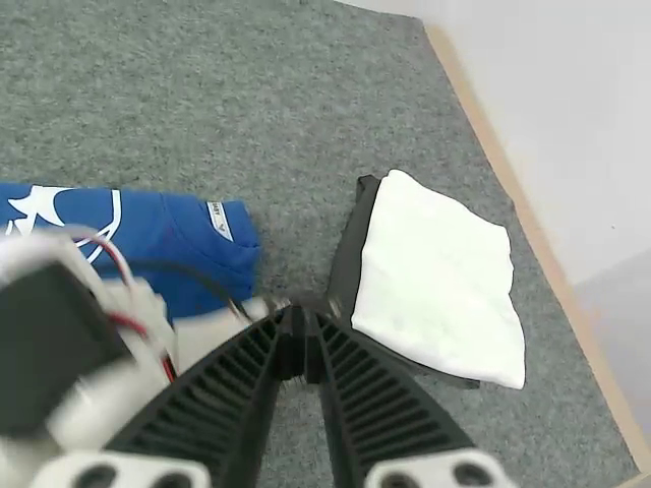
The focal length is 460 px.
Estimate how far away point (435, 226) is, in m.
0.418
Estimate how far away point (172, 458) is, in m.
0.077
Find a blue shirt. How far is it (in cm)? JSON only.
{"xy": [153, 250], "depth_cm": 31.8}
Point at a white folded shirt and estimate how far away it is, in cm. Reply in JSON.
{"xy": [437, 279], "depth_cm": 39.1}
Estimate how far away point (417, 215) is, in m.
0.416
